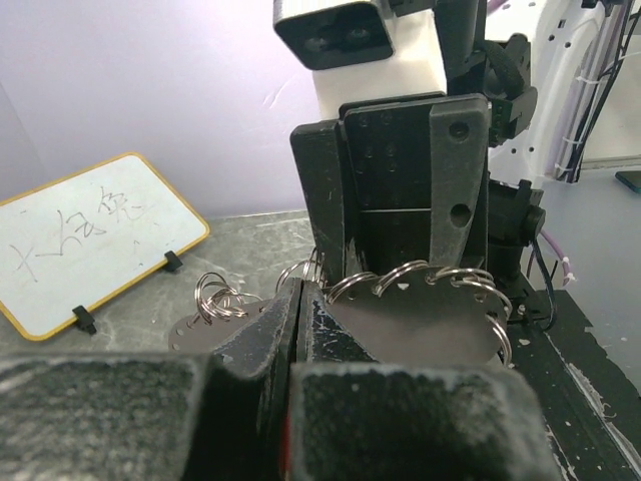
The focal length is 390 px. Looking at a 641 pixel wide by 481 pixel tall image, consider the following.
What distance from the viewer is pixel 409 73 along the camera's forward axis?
6.65 inches

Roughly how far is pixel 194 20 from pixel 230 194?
12.31 inches

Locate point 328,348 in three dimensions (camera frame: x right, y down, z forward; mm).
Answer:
(2, 22, 83)

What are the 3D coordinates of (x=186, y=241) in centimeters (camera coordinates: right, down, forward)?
(-21.7, -0.3, 64.0)

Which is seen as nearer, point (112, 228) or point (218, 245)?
point (112, 228)

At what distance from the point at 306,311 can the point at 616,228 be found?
0.70 m

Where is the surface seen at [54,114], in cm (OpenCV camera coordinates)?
(-47.3, -22.9, 69.3)

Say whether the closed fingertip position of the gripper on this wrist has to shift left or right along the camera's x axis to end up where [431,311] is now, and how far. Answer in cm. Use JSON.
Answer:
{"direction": "right", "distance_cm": 4.3}

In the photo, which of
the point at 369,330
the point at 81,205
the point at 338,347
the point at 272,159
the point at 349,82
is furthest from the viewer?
the point at 272,159

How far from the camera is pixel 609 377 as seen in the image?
0.41 meters

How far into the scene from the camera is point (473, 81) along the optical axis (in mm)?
259

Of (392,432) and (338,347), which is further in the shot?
(338,347)

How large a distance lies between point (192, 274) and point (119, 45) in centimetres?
39.4

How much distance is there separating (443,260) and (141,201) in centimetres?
59.8

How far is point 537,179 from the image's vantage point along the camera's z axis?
1.490 ft

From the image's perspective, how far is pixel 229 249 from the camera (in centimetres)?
66.6

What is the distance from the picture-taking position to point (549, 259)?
0.57 metres

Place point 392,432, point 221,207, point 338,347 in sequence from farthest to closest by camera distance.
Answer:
point 221,207 > point 338,347 > point 392,432

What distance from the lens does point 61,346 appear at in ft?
1.69

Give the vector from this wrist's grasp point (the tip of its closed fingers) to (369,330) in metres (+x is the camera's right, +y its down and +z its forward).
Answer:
(0.018, 0.016, 0.006)

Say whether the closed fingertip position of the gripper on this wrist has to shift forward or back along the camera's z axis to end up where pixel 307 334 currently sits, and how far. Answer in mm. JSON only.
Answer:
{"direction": "back", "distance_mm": 57}

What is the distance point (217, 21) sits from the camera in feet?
2.04

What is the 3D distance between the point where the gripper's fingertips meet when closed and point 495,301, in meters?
0.07

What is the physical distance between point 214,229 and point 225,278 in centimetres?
15.0

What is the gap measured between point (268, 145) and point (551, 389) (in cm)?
58.4

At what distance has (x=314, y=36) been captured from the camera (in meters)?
0.16

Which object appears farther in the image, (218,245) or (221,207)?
(221,207)
